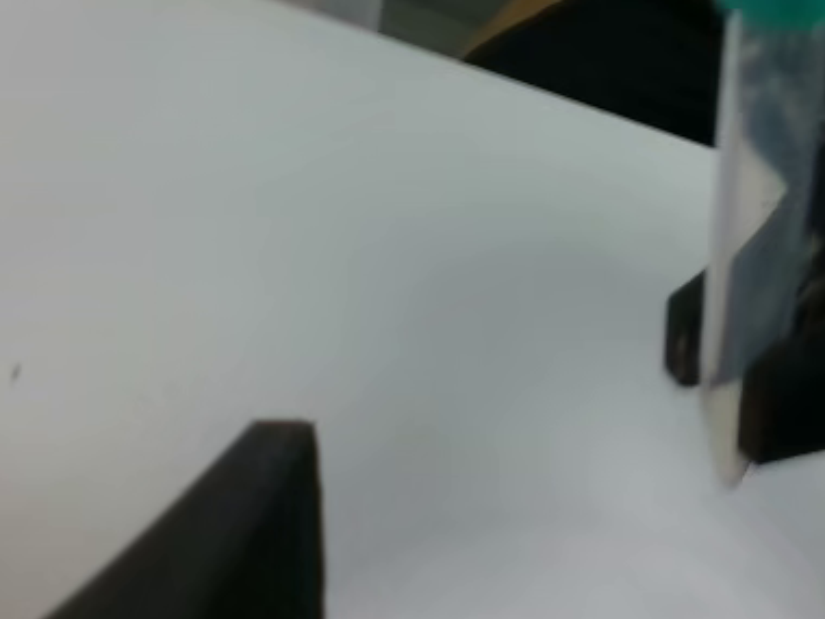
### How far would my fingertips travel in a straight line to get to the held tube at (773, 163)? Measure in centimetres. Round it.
10 centimeters

